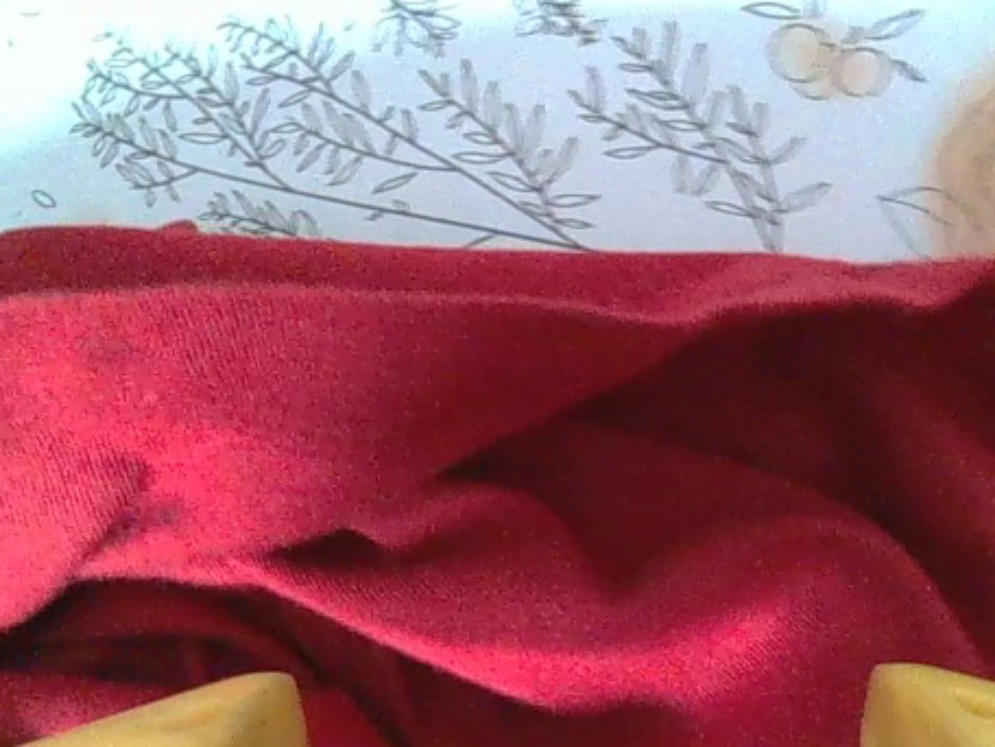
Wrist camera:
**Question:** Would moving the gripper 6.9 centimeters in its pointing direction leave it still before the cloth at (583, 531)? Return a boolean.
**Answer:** false

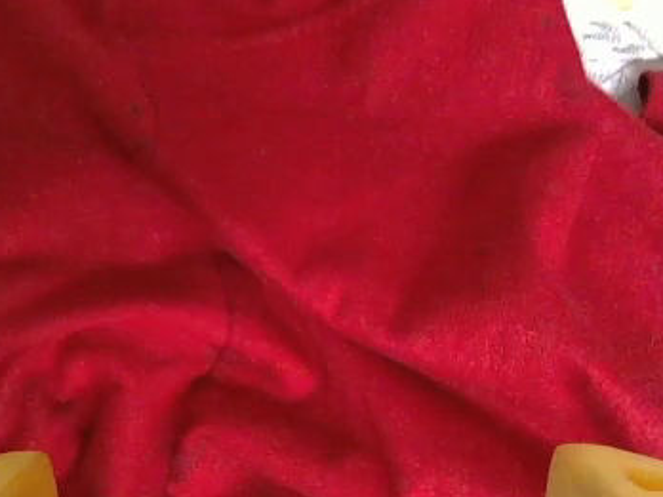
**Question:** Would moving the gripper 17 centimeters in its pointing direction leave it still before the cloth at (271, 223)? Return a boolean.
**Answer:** false

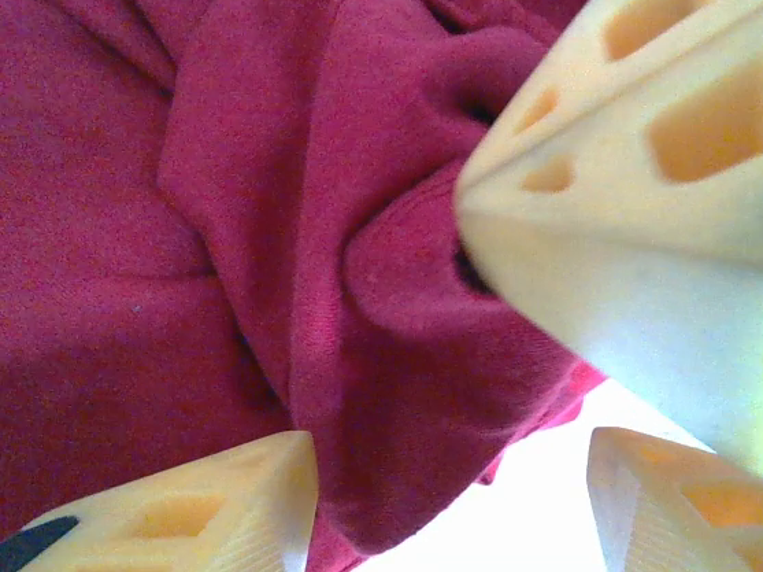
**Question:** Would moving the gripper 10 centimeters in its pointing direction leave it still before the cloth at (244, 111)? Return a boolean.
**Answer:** false

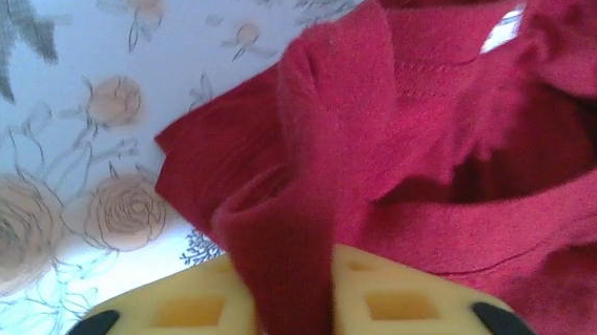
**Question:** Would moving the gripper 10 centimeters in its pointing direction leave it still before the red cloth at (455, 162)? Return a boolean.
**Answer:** false

